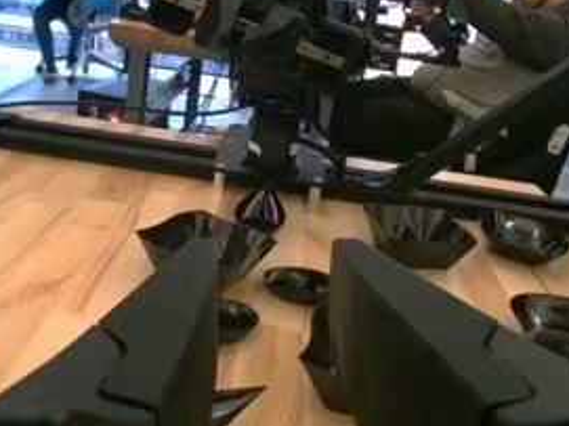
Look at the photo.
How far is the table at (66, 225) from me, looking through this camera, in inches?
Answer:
23.6in
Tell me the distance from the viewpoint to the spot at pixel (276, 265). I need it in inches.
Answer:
23.4in
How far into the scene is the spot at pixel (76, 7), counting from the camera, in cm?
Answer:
418.2cm
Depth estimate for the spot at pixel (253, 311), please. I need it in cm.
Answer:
49.4cm
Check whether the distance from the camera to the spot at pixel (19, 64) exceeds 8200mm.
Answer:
No
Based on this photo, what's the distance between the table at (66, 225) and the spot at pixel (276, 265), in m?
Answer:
0.191m
